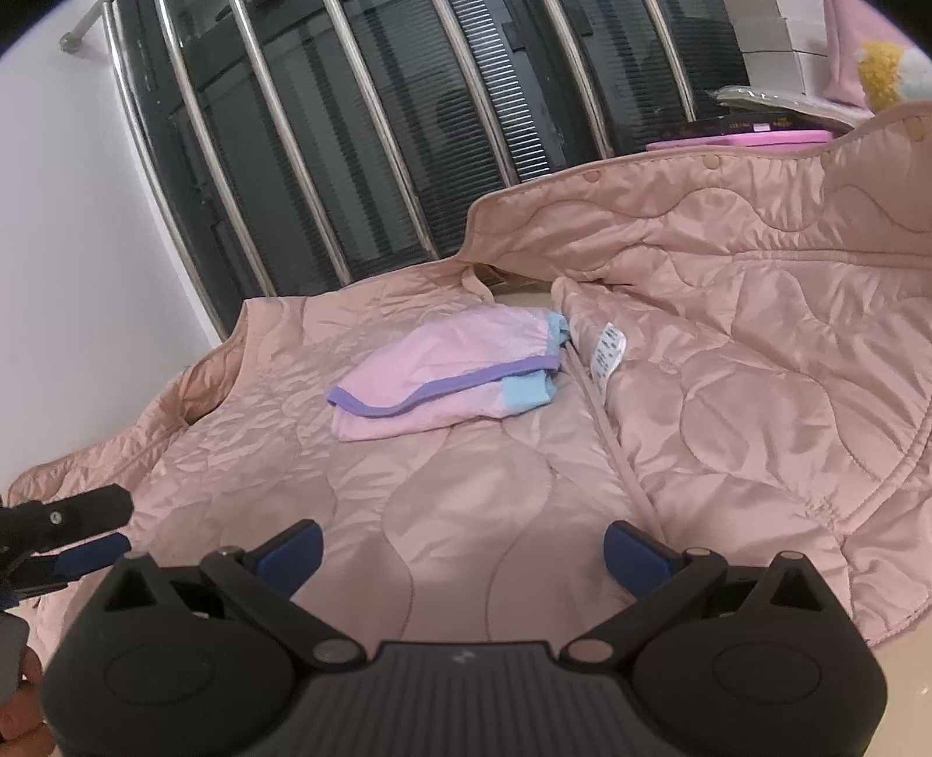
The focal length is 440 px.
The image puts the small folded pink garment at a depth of 0.270 meters.
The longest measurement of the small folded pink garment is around 0.159 meters.
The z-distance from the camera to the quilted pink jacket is 0.218 meters.
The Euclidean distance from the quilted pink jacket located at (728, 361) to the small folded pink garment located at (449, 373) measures 0.172 meters.
